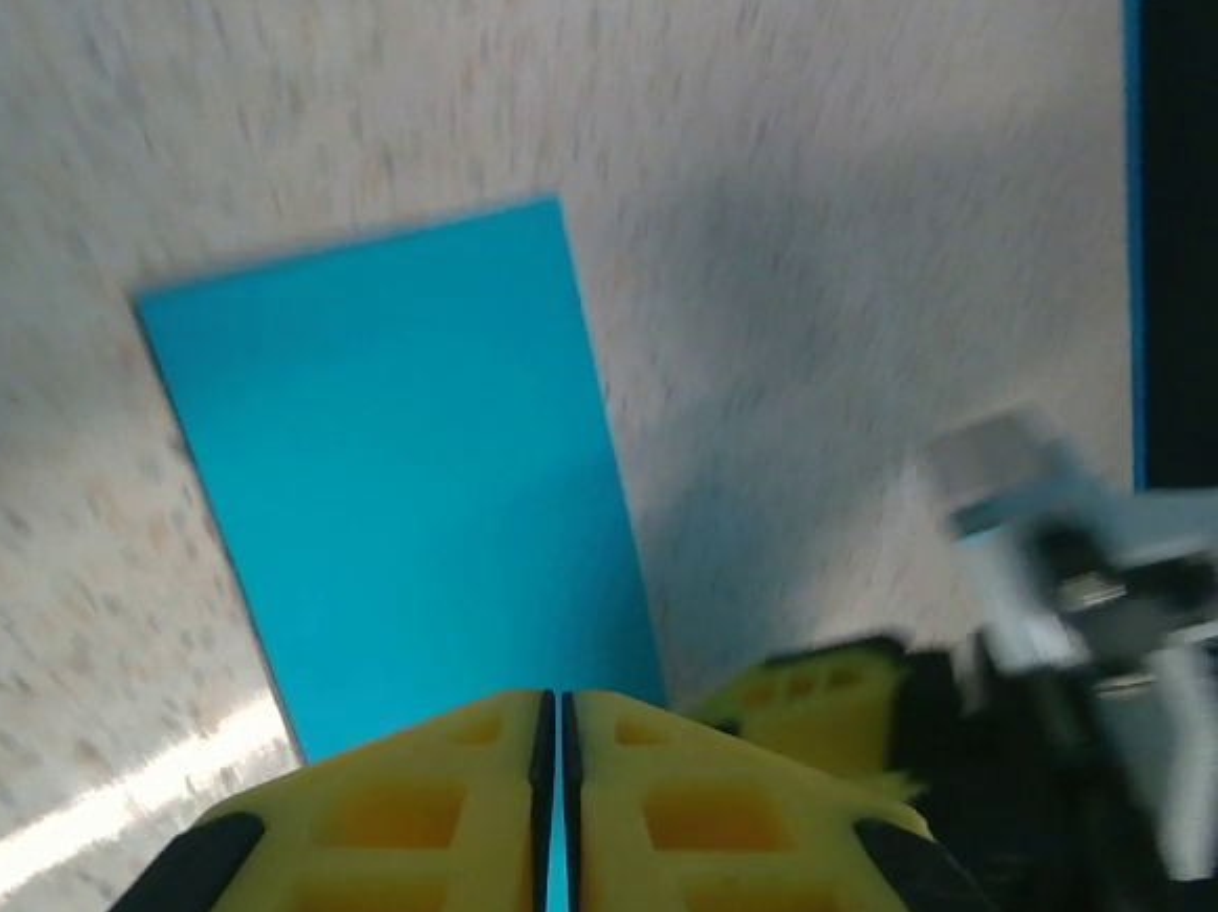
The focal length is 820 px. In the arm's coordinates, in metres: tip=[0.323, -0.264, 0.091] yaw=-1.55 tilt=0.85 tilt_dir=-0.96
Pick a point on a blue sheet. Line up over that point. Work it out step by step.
Blue sheet: at (386, 399)
Spot straight below the gripper: (266, 602)
Gap right in the image: about 0.026 m
Gap up in the image: about 0.037 m
Image right, in the arm's axes = (cos(yaw), sin(yaw)) = (cos(-1.55), sin(-1.55)) = (0.021, -1.000)
Image up, in the arm's axes = (-sin(yaw), cos(yaw)) = (1.000, 0.021)
Move = gap right * image right + gap up * image up = 0.026 * (0.021, -1.000) + 0.037 * (1.000, 0.021) = (0.038, -0.025) m
Goal = tip + move = (0.323, -0.264) + (0.038, -0.025) = (0.361, -0.289) m
Distance to move = sqrt(0.038^2 + (-0.025)^2) = 0.045 m
Lined up before the move (within 0.02 m)? 0.045 >= 0.02, so no
